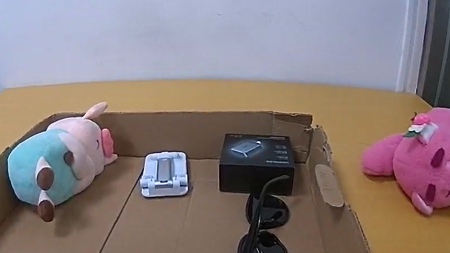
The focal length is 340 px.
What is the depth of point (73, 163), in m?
0.42
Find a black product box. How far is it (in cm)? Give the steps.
Position in the image: (253, 160)
Edges: (219, 162), (294, 166)
Size in pixels = √((294 - 219)² + (166 - 162)²) = 75 px
Real size ≈ 9.9 cm
Distance = focal length × real size / size in pixels = 340 × 9.9 / 75 = 44.9 cm
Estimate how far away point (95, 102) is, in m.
0.81
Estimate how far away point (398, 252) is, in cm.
36.7
